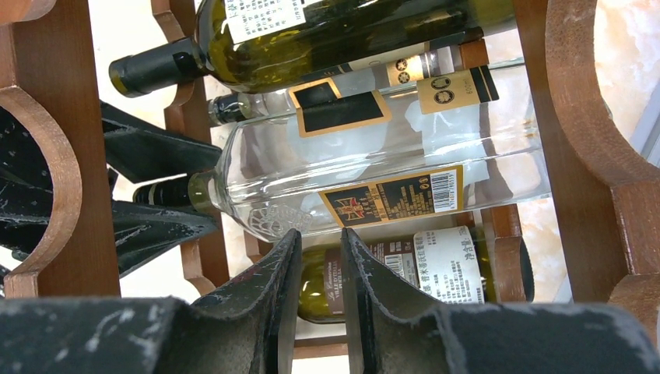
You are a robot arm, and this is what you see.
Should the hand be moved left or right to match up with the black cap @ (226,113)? left
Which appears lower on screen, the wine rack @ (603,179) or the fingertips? the fingertips
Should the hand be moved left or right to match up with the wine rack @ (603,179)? right
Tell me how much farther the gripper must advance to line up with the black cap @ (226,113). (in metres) 0.136 metres
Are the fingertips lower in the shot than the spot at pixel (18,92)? yes
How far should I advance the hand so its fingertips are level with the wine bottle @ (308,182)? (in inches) 1.6 inches
